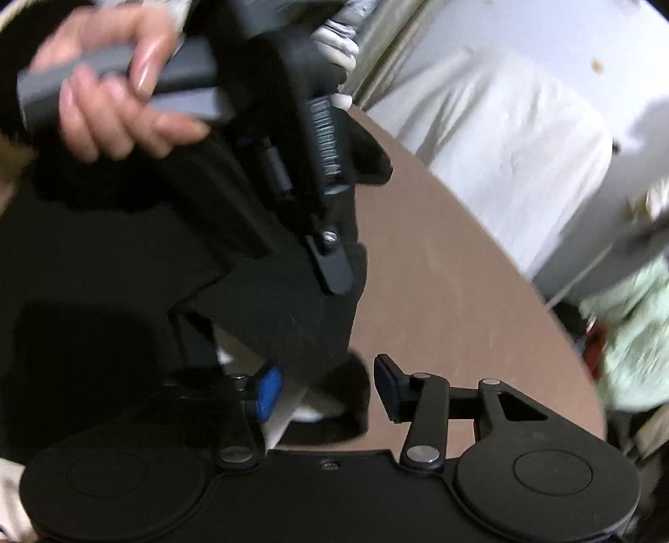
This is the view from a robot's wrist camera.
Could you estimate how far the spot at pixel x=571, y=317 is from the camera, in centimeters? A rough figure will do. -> Maybe 83 cm.
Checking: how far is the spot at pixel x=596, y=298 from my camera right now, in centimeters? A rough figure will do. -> Roughly 73 cm from the viewpoint.
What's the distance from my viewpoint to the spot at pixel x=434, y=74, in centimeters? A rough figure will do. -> Roughly 94 cm from the viewpoint.
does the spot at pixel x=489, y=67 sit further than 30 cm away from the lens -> Yes
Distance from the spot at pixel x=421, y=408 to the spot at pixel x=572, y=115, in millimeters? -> Around 1066 mm.
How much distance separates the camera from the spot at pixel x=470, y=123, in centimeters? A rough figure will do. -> I'd say 83 cm.
